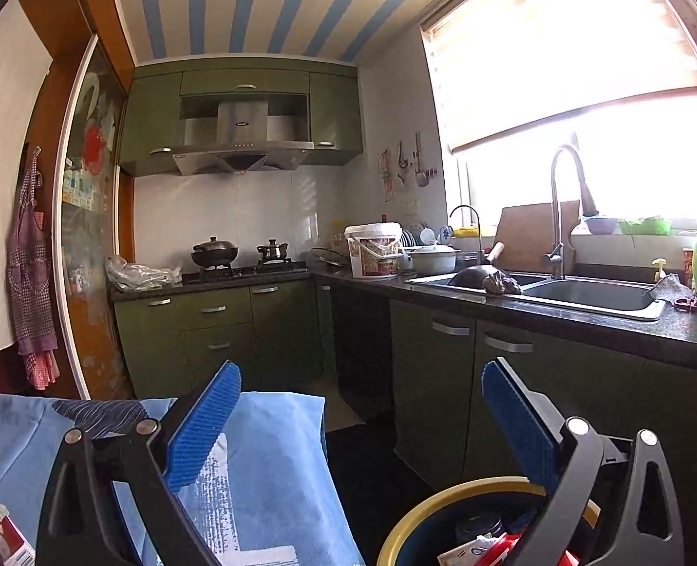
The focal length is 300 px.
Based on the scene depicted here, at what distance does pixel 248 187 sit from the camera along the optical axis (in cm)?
213.6

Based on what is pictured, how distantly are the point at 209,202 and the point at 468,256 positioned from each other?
5.988 feet

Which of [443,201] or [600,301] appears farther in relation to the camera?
[443,201]

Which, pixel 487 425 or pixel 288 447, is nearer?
pixel 288 447

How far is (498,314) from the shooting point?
0.569 m

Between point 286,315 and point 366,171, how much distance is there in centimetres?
116.8

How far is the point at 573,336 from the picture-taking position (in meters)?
0.399

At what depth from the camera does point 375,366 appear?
1184 millimetres

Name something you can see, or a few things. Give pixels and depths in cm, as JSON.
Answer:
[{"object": "trash bin", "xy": [409, 529], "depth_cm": 21.7}]

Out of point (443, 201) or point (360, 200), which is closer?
point (443, 201)

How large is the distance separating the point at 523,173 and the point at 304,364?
1.659m

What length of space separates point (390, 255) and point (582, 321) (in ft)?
2.846

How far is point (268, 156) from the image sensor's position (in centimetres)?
188.3

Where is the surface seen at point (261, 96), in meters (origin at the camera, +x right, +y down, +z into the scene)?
(-0.626, -1.326, 1.770)

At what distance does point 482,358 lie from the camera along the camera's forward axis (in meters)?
0.628

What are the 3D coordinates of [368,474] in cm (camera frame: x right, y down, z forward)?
(7.8, 78.2, 104.3)

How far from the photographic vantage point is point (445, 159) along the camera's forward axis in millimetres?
1449

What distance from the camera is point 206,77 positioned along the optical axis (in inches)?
61.05
